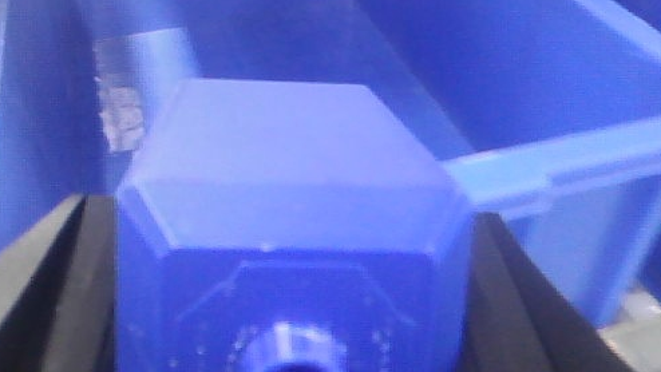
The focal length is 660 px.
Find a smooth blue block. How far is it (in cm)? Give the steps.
Position in the image: (295, 232)
Edges: (118, 269), (466, 269)
Size in pixels = 466 - 118 = 348 px
True size ≈ 4.1 cm
Depth = focal length × true size / size in pixels = 660 × 4.1 / 348 = 7.8 cm
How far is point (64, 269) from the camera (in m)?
0.09
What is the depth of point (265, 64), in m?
0.63
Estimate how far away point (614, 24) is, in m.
0.35
